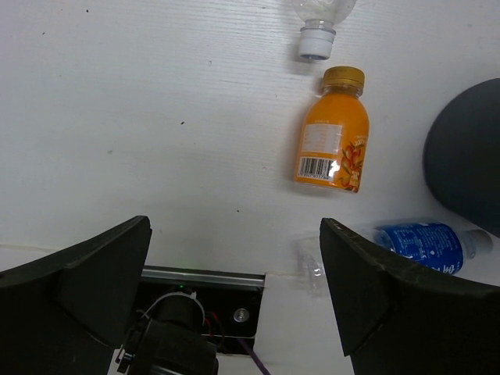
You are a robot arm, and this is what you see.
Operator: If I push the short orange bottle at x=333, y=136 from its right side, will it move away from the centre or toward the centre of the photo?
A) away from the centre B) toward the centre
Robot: B) toward the centre
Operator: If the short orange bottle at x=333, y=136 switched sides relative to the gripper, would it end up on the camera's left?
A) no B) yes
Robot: B) yes
